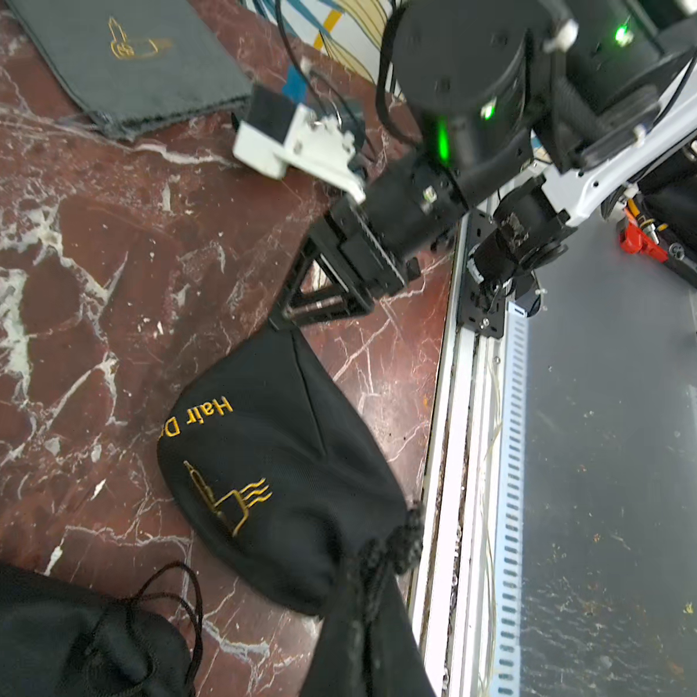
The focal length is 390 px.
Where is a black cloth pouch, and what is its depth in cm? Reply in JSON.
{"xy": [278, 475], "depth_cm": 31.6}
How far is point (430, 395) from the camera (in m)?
0.477
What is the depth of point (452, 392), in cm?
49.2
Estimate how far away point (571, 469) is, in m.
0.514
